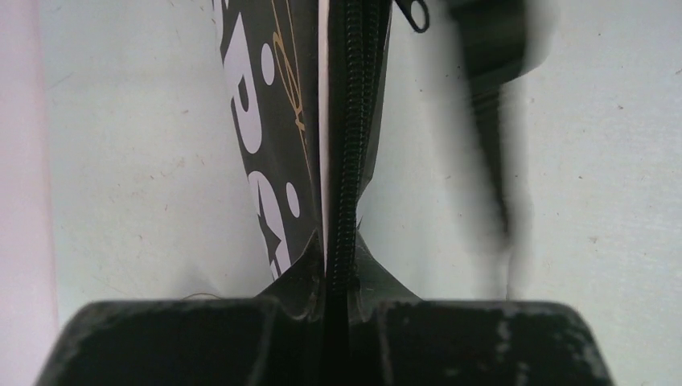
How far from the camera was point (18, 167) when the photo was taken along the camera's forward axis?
1.453 ft

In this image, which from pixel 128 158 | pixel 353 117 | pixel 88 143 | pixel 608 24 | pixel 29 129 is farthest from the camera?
pixel 29 129

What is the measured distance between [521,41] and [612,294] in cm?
15.7

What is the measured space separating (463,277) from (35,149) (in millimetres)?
551

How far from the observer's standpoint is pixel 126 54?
365 mm

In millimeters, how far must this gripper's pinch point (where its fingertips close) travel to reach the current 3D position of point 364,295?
72

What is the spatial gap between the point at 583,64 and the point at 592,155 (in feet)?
0.167

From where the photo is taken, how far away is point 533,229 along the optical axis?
0.698 ft

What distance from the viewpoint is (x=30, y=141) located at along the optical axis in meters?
0.449

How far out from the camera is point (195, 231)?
35.1 cm

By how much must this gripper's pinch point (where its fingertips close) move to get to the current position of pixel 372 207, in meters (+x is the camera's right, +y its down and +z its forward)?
(0.024, -0.008, 0.110)

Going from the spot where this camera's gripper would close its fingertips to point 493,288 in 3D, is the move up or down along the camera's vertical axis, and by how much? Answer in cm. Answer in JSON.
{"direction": "down", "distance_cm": 4.5}

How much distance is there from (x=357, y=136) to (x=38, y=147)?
0.558 m

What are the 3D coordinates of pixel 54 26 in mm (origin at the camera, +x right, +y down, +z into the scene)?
(-353, -205, 419)

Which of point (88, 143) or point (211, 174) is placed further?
point (88, 143)

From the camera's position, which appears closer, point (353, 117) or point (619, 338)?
point (353, 117)

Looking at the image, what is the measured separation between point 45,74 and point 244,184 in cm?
35.1

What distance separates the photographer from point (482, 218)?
0.225 m

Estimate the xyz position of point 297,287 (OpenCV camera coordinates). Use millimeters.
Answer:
(-11, 23, 84)

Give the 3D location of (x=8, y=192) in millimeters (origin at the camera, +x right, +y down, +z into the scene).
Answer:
(-427, -2, 438)

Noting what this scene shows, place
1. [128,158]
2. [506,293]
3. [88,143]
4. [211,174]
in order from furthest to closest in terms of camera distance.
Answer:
[88,143]
[128,158]
[211,174]
[506,293]

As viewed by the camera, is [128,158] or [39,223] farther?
[39,223]

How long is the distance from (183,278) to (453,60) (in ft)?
1.094

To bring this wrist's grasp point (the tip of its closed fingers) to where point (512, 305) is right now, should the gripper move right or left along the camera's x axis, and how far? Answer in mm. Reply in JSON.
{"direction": "right", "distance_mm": 18}

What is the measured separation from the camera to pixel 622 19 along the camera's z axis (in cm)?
18.1

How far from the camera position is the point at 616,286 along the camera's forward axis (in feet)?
0.647

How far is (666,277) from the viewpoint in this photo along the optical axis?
0.613 feet
